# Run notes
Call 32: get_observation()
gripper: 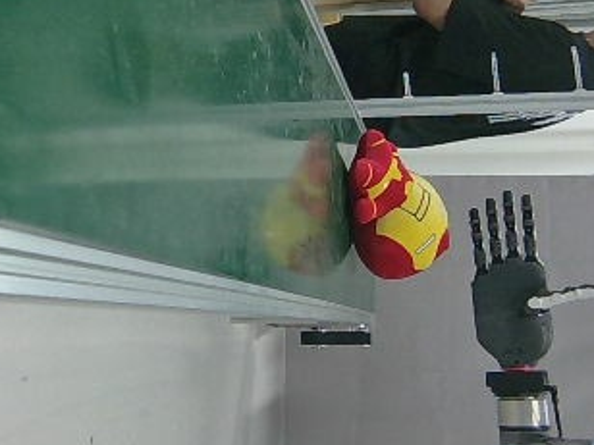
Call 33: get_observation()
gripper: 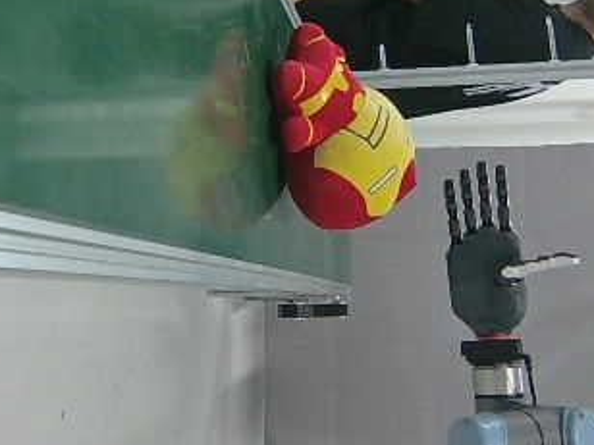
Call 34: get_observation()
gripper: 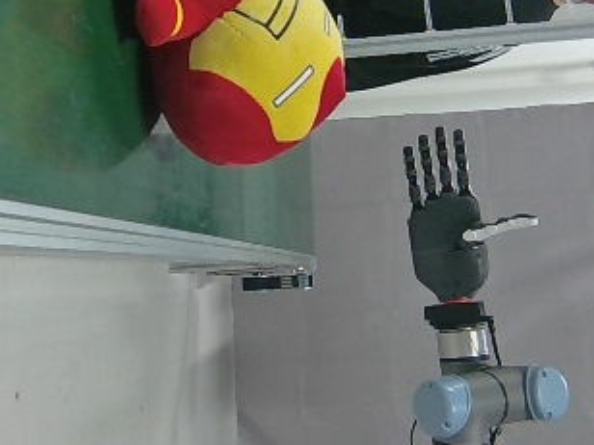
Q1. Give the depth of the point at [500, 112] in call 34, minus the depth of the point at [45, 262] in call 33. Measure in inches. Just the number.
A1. 54.9

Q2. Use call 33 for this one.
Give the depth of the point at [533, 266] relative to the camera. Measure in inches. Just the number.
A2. 52.2

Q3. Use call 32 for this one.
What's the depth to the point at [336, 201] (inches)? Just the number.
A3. 39.8

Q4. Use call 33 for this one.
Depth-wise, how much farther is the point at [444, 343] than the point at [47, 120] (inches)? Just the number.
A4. 54.4

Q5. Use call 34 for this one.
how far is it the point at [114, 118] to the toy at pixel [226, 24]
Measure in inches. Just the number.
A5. 3.7

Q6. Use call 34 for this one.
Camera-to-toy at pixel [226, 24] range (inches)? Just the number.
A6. 20.4

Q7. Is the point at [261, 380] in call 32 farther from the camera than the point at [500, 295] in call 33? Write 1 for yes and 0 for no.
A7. 1

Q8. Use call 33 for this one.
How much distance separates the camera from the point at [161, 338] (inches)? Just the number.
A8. 43.0

